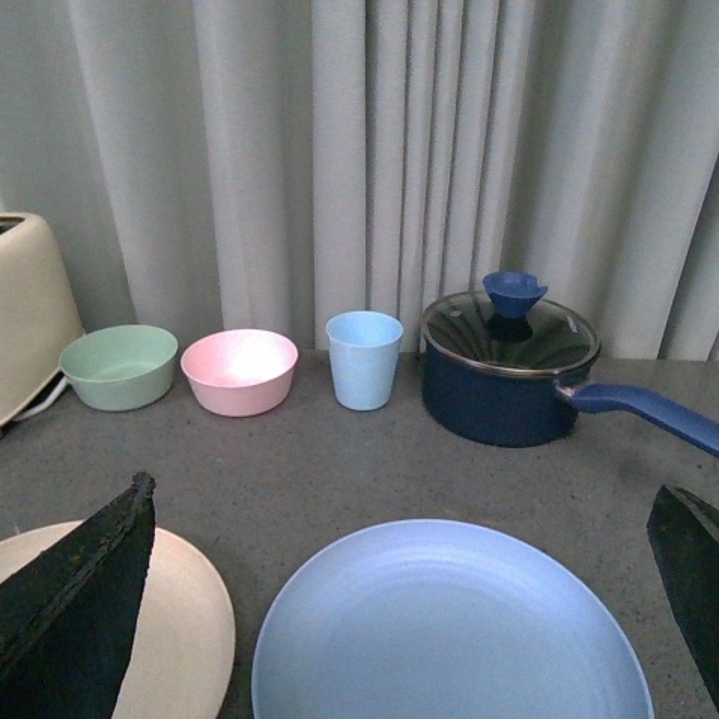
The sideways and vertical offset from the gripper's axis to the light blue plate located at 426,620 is 2 inches to the right and 11 inches down.
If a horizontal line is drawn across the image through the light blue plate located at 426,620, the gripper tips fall above it.
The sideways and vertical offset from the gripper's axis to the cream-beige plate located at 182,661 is 4 inches to the left and 10 inches down.
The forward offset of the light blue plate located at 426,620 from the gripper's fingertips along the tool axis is 7 inches.
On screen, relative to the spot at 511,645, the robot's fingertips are higher.
